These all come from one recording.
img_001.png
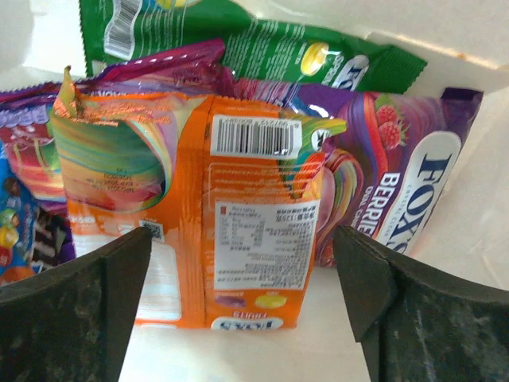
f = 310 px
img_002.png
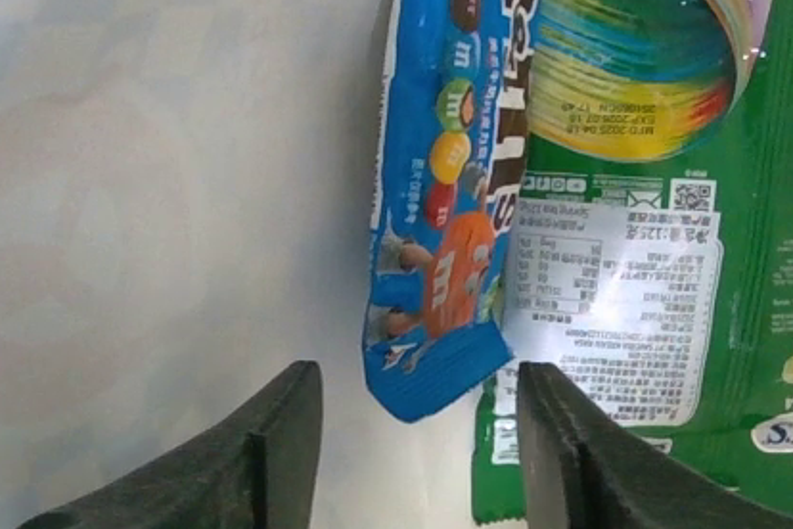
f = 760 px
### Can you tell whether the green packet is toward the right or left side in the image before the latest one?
Left.

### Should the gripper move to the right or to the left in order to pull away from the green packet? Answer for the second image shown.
Left.

